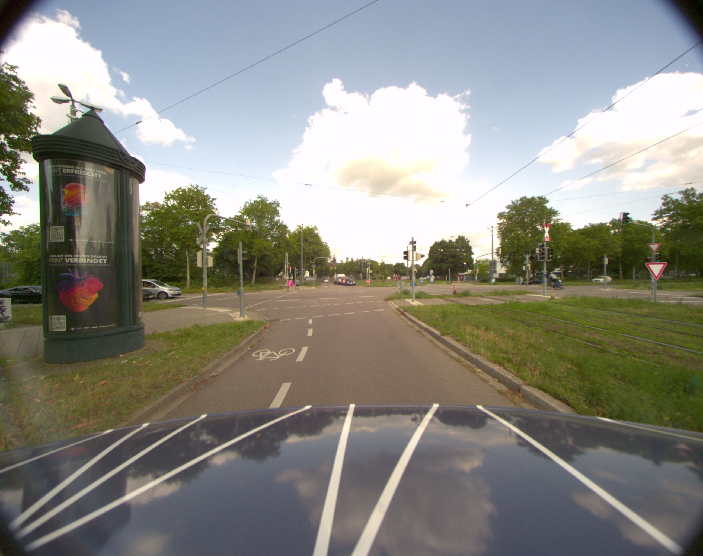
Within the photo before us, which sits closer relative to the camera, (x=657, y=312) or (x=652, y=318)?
(x=652, y=318)

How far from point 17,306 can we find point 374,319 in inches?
520

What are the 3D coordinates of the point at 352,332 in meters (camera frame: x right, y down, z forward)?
(0.00, 1.58, 7.60)

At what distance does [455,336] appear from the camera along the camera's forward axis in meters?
6.20

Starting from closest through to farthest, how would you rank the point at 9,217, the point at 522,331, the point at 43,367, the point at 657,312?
the point at 43,367, the point at 522,331, the point at 657,312, the point at 9,217

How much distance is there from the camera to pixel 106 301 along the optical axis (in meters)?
5.13

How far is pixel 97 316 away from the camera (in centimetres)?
500

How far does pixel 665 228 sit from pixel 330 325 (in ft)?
169

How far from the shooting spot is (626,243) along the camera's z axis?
66.7 metres

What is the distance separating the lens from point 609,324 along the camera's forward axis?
25.9 ft

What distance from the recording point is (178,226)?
1285 inches

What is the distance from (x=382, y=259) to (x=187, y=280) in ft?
150

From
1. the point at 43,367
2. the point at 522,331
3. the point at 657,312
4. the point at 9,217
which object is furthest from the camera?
the point at 9,217

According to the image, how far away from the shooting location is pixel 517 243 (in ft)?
160

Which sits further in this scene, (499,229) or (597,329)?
(499,229)

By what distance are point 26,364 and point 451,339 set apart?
32.1 ft

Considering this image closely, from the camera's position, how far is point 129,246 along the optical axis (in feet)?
18.3

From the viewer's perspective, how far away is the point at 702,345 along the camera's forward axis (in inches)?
222

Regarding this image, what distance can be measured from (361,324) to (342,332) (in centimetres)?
153

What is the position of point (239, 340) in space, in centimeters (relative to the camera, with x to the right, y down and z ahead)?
(-302, 157, 656)

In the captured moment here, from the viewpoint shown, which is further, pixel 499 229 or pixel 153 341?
pixel 499 229

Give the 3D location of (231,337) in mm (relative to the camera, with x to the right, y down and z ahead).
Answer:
(-3320, 1555, 6771)

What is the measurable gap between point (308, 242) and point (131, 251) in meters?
56.9
